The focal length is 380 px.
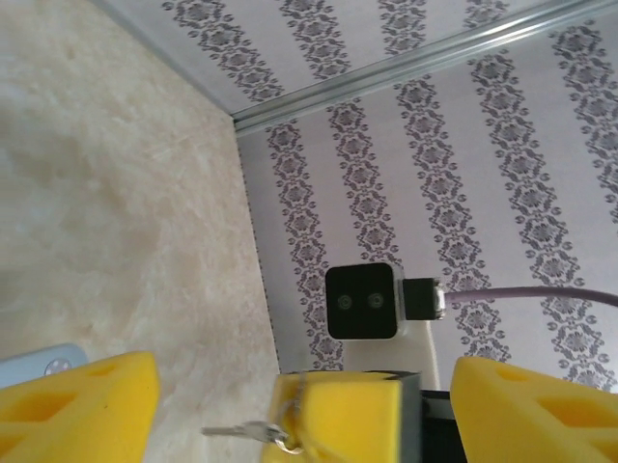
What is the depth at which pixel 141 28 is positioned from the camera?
489mm

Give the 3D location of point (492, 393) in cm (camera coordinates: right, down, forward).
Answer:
(3.7, 3.1, 7.3)

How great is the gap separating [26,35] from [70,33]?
2.26 inches

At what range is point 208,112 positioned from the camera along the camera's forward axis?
2.042 feet

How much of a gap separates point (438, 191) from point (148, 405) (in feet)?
2.192

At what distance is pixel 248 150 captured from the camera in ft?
2.604

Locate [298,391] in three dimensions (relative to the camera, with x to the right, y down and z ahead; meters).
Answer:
(-0.001, 0.051, 0.122)

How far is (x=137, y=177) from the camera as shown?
409mm

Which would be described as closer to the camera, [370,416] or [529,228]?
[370,416]

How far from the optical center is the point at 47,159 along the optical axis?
0.997ft

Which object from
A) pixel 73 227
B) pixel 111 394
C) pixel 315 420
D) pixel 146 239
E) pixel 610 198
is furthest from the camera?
pixel 610 198

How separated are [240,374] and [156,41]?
1.552 feet

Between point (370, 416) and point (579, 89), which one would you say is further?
point (579, 89)

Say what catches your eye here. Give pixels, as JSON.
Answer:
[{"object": "key", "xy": [232, 430]}]

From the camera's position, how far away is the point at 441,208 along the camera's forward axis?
676 millimetres

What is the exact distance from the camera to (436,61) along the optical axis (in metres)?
0.689

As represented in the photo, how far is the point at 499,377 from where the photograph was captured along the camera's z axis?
0.258 feet

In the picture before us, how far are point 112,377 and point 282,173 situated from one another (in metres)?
0.713
